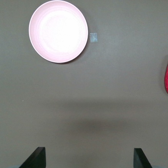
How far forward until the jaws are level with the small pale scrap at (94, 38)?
That'd be 14.6 inches.

